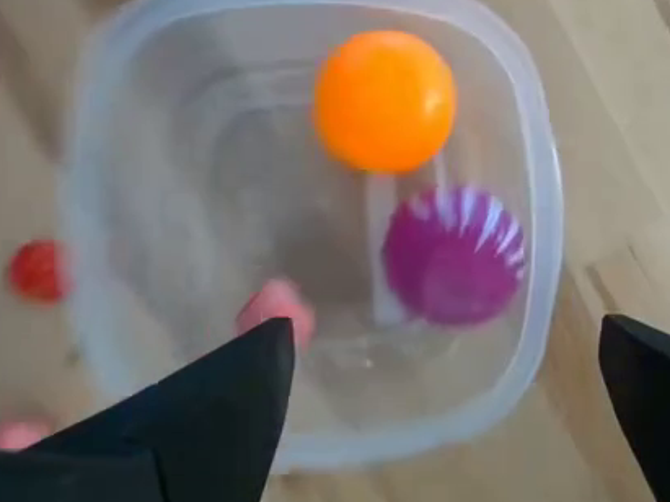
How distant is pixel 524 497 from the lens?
230 millimetres

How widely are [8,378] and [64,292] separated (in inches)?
1.70

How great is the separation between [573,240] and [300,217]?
121mm

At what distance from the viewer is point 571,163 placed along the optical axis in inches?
8.86

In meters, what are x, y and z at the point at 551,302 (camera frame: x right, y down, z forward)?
(0.098, 0.023, 0.227)

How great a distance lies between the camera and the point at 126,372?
0.234 metres

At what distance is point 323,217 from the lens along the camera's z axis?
9.01 inches

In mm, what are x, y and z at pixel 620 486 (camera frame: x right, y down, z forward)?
(132, 109, 229)

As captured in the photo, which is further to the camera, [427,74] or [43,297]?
[43,297]

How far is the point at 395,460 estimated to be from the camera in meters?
0.232

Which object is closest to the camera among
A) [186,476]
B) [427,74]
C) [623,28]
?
[186,476]

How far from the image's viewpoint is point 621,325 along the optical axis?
93 millimetres

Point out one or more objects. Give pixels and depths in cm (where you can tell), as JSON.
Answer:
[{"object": "orange ball", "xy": [385, 100], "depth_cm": 18.0}, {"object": "round clear tupperware", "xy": [312, 212]}]

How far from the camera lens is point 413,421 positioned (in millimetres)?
231

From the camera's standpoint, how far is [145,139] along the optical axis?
0.758 ft

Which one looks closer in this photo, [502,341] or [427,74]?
[427,74]

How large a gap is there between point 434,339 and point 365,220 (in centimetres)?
6.0
